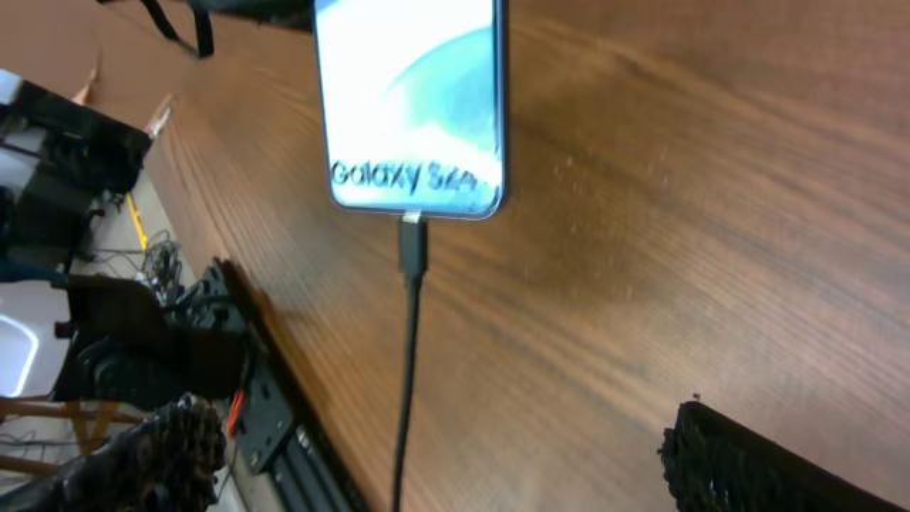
* **fingertip distance (the phone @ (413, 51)):** 11.1cm.
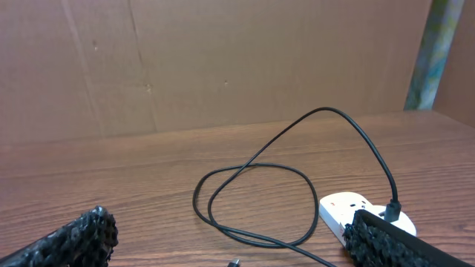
* **fingertip distance (the white plug):** 27.0cm.
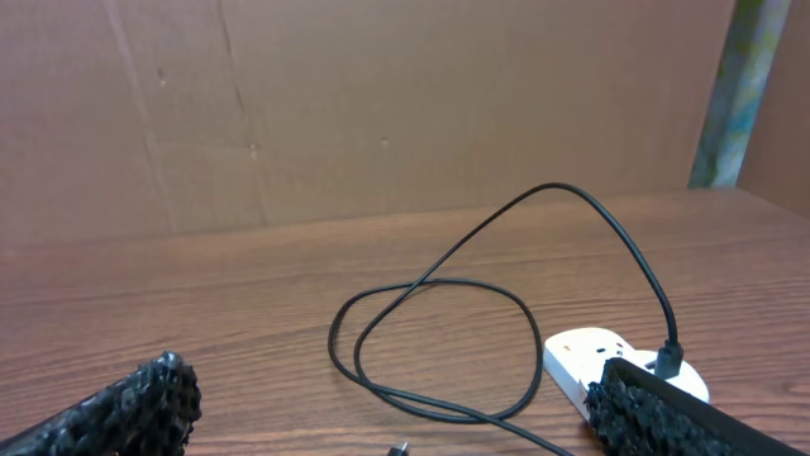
* **fingertip distance (the white plug):** 26.7cm.
